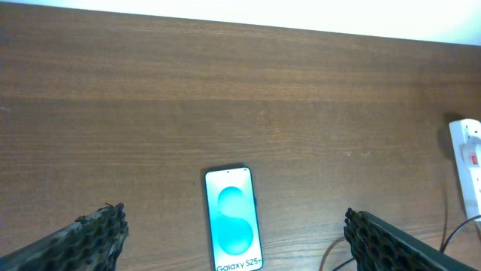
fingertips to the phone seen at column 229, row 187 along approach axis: 0.238 m
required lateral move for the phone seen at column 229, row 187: left
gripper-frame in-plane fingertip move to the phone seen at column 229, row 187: left: 0.017 m; down: 0.170 m
